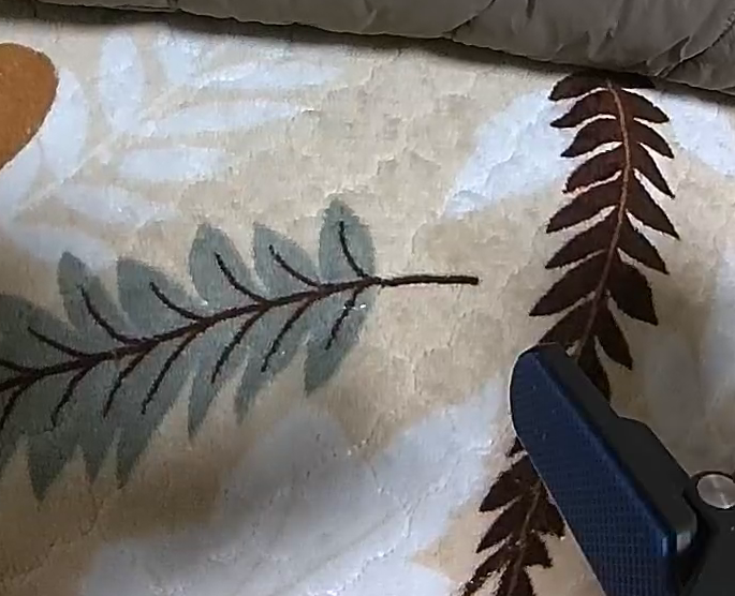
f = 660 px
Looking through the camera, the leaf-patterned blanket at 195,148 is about 20.5 cm away.
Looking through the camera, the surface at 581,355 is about 20.6 cm away.
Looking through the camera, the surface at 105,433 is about 17.0 cm away.
